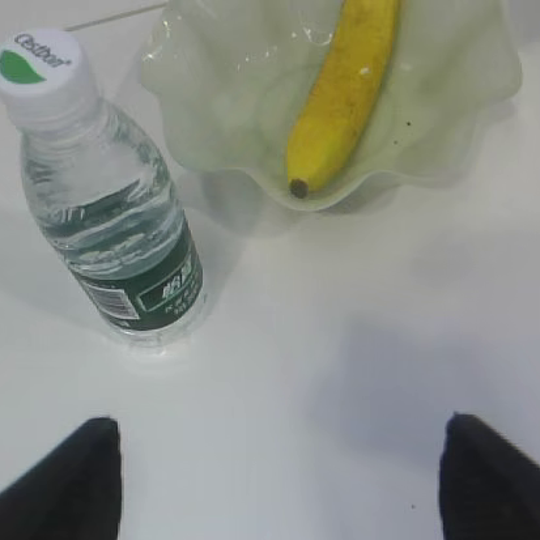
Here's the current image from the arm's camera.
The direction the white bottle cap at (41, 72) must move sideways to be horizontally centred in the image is right.
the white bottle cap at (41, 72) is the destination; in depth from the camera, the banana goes closer
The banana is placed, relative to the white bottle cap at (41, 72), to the right in this shot.
